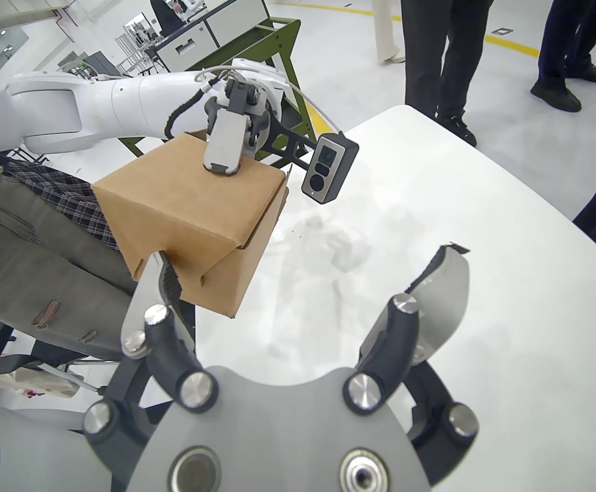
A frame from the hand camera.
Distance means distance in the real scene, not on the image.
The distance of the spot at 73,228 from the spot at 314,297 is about 585 mm.
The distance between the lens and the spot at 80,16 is 3228 mm.
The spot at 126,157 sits 2715 mm from the camera.
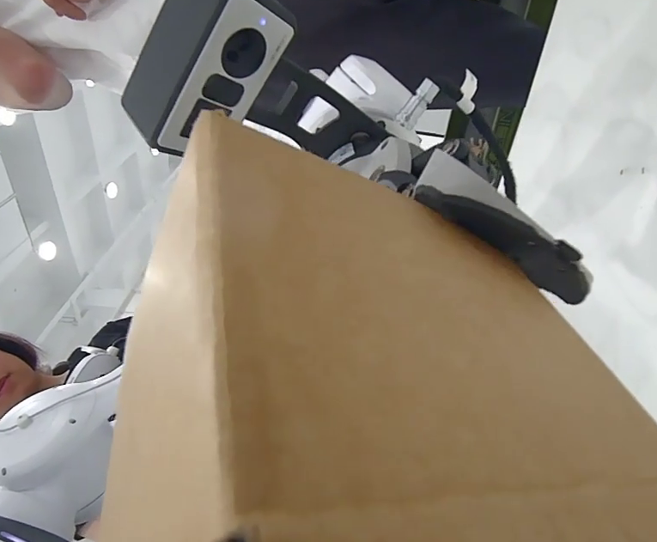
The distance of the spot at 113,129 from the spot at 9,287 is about 2099 mm.
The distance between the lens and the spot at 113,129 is 4991 mm.
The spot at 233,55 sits 148 mm from the camera.
